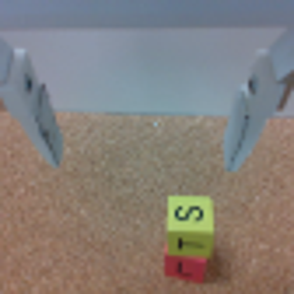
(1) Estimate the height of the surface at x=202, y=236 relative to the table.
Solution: 0.062 metres.
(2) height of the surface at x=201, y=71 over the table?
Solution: 0.018 metres.
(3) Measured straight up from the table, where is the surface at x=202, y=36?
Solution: 0.025 metres.
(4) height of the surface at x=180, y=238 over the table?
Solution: 0.058 metres.
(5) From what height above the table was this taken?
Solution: 0.301 metres.
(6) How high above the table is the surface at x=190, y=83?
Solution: 0.017 metres.
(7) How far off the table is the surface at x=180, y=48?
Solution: 0.021 metres.
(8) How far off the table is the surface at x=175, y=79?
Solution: 0.017 metres.
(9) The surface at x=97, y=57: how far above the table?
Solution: 0.017 metres.
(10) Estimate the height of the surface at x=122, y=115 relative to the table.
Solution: 0.000 metres.
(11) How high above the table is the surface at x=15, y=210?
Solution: 0.000 metres.
